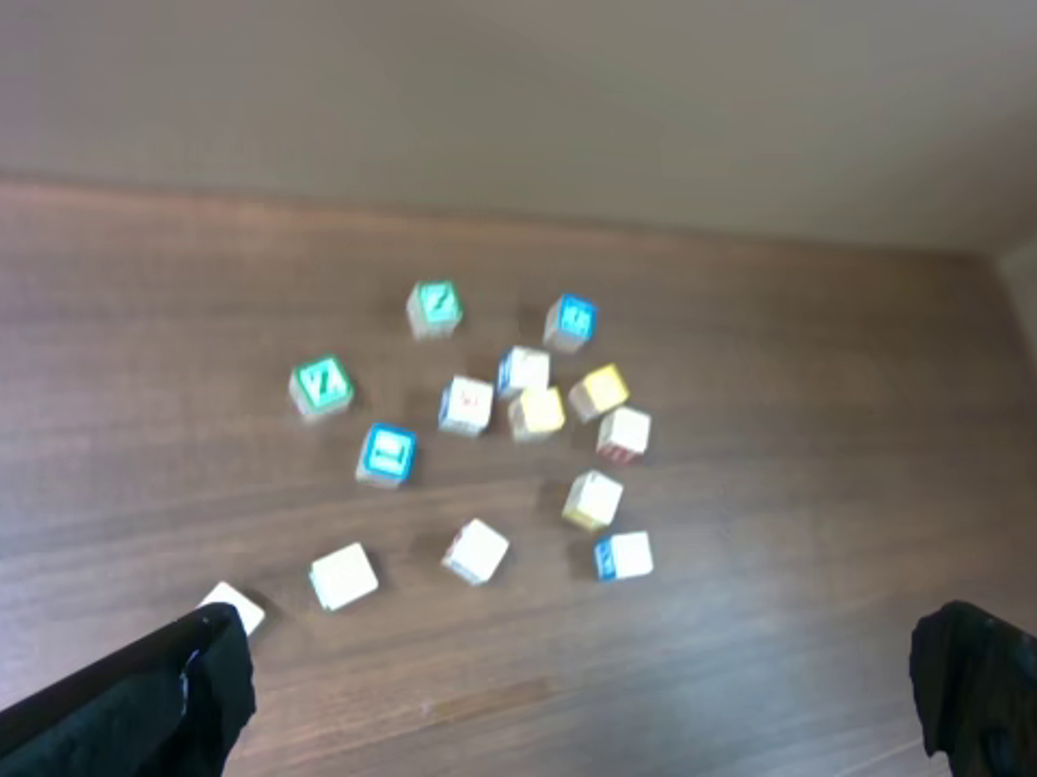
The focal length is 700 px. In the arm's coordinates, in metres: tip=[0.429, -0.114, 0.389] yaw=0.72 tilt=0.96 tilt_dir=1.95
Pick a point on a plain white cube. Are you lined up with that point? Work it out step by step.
Plain white cube: at (344, 581)
Spot straight below the gripper: (305, 691)
Gap right in the picture ≈ 0.010 m
Gap up in the picture ≈ 0.063 m
Picture right, in the arm's axes = (cos(yaw), sin(yaw)) = (cos(0.72), sin(0.72)) = (0.752, 0.659)
Picture up, in the arm's axes = (-sin(yaw), cos(yaw)) = (-0.659, 0.752)
Move = gap right * picture right + gap up * picture up = 0.010 * (0.752, 0.659) + 0.063 * (-0.659, 0.752) = (-0.034, 0.054) m
Target = tip + move = (0.429, -0.114) + (-0.034, 0.054) = (0.395, -0.060) m
Length of the move = sqrt((-0.034)^2 + 0.054^2) = 0.064 m
Lined up (within 0.02 m)? 0.064 >= 0.02, so no
